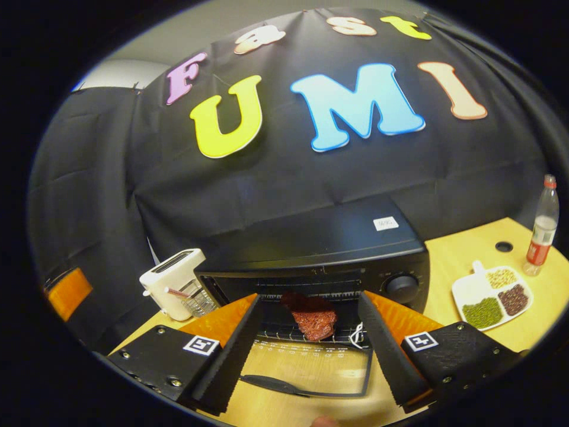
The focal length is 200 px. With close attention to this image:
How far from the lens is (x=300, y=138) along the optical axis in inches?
19.66

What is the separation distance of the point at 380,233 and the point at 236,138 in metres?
0.540

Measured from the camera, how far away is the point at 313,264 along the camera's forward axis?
0.190m

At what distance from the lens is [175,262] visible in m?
0.447

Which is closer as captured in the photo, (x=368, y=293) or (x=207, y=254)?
(x=368, y=293)

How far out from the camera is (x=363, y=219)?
0.276 m

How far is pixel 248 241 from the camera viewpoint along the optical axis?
13.68 inches

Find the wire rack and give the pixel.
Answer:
[292, 335]

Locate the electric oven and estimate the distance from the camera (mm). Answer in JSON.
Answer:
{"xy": [310, 249], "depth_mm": 230}

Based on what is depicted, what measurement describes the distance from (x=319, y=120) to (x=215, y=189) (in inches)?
16.77

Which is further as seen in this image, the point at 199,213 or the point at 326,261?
the point at 199,213

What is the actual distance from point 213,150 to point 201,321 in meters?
0.631

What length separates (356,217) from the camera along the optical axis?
11.63 inches

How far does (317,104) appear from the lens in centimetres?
45.6

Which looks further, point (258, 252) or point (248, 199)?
point (248, 199)

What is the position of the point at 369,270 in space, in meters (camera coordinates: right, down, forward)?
(0.083, 0.064, 0.167)

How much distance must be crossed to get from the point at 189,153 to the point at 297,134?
42.6 centimetres

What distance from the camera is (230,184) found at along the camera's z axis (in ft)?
2.007

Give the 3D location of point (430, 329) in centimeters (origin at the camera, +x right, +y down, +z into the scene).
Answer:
(7.4, 7.0, 5.9)
